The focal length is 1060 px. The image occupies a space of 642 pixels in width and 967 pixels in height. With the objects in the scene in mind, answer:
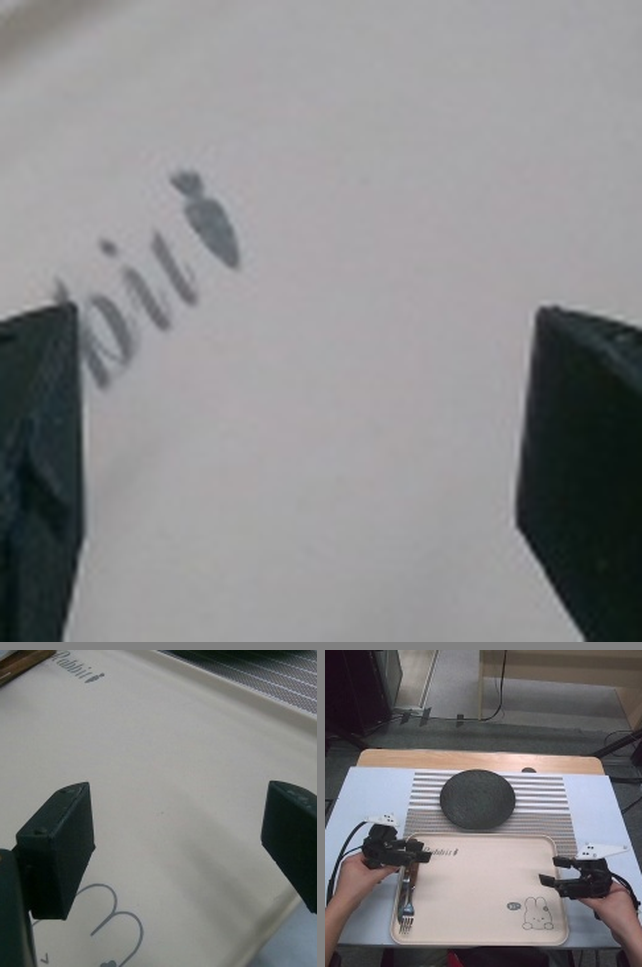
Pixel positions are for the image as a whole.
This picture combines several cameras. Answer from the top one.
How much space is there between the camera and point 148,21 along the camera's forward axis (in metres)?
0.204

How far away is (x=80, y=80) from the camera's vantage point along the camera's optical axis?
0.188 meters

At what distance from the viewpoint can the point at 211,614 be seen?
150 millimetres

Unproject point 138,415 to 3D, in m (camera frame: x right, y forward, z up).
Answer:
(-0.028, 0.160, -0.015)

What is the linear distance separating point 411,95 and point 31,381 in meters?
0.162

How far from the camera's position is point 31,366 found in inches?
3.62

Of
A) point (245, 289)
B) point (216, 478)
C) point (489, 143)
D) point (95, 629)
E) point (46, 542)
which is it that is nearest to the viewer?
point (46, 542)

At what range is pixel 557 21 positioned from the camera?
0.920 feet

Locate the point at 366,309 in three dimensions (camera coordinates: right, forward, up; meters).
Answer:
(0.008, 0.197, 0.002)

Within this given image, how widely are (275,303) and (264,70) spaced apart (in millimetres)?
55

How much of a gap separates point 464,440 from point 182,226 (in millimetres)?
63

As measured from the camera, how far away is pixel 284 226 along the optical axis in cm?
19.6

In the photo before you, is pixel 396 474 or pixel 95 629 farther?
pixel 396 474

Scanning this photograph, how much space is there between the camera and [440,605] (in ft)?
0.563

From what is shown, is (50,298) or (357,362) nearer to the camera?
(50,298)

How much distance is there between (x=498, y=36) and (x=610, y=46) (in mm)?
40

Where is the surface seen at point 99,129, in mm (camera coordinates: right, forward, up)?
(-39, 185, 34)

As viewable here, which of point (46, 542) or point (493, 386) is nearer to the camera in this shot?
point (46, 542)

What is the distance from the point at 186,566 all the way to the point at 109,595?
1.3 centimetres

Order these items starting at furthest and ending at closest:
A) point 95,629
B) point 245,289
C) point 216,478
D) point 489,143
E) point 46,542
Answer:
point 489,143, point 245,289, point 216,478, point 95,629, point 46,542

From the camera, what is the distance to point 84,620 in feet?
0.459

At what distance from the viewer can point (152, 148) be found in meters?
0.189

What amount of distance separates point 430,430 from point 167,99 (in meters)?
0.077
